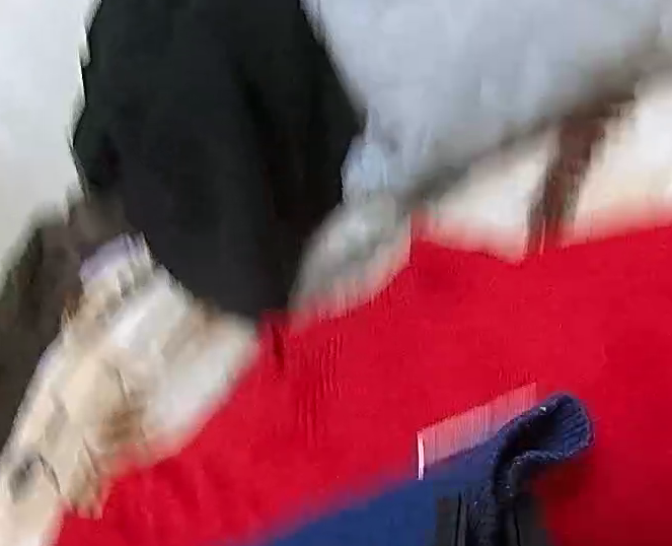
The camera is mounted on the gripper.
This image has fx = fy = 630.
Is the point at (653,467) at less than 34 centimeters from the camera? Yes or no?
Yes.

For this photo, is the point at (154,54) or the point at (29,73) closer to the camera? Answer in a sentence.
Looking at the point at (154,54) and the point at (29,73), what sits nearer the lens is the point at (154,54).

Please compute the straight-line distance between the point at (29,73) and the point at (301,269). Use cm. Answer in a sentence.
Measured in 3D, the distance from the point at (29,73) to the point at (301,269) is 105.9 centimeters.

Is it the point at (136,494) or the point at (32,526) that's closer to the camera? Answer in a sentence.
Of the point at (136,494) and the point at (32,526), the one in front from the camera's view is the point at (136,494).

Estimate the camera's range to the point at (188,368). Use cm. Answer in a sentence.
Measured from the camera, the point at (188,368) is 45.7 centimeters away.

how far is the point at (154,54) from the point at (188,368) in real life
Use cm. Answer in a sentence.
In the real scene, the point at (188,368) and the point at (154,54) are separated by 24.4 centimeters, point to point.

